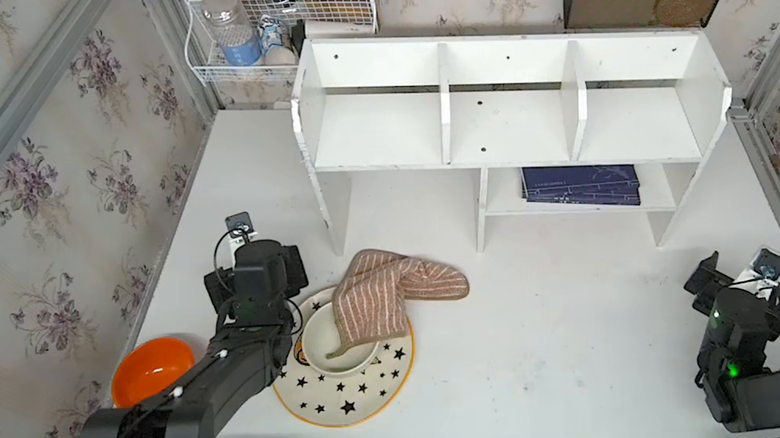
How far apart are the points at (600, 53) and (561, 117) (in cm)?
11.2
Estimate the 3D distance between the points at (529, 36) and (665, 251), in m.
0.470
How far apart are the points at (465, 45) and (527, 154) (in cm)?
18.1
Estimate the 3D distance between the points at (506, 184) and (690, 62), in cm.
34.2
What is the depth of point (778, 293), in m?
0.838
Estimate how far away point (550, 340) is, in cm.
91.3
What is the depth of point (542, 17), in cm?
112.5
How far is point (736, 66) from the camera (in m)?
1.220
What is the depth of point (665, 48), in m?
0.836
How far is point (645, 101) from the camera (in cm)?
91.7
